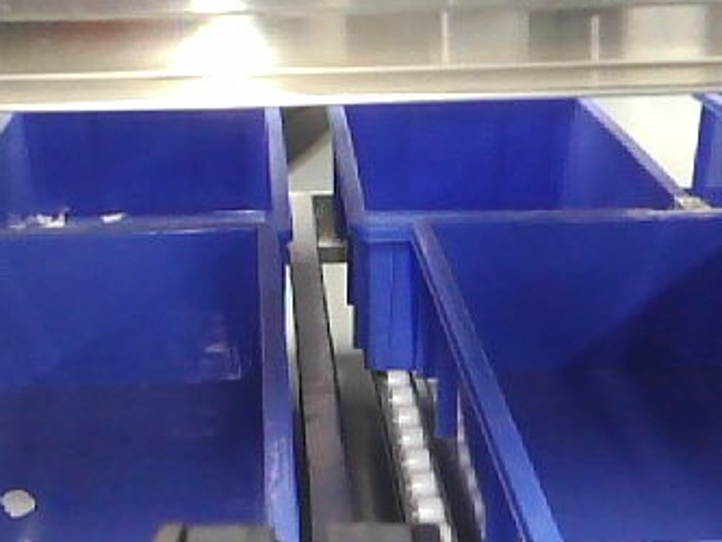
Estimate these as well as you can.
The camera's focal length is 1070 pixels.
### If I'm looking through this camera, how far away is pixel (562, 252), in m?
Approx. 1.016 metres.

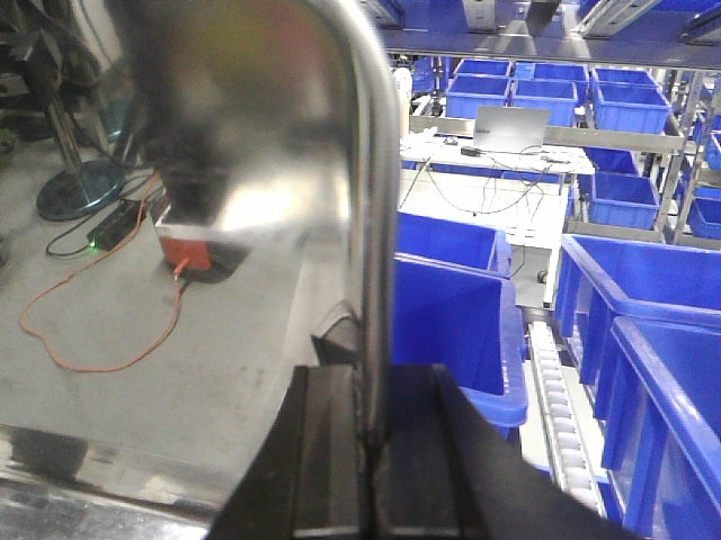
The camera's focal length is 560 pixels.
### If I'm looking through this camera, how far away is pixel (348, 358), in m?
Approx. 0.112 metres.

